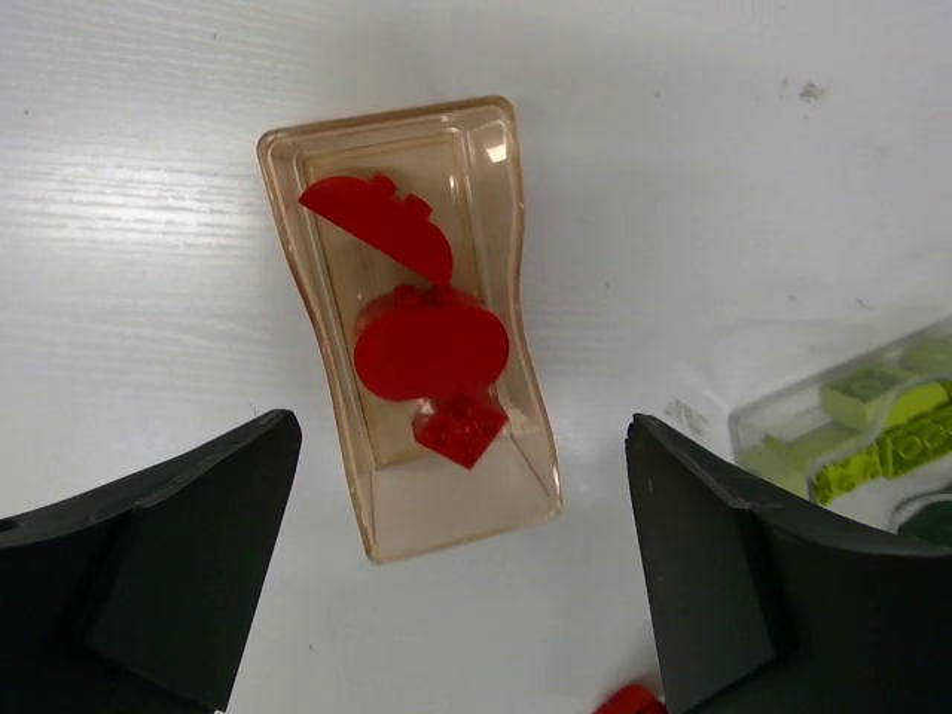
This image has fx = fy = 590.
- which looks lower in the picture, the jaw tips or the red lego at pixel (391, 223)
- the jaw tips
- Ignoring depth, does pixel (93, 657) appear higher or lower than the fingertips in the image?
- lower
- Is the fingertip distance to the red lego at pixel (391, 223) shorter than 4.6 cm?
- no
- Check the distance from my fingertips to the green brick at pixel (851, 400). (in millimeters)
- 259 mm
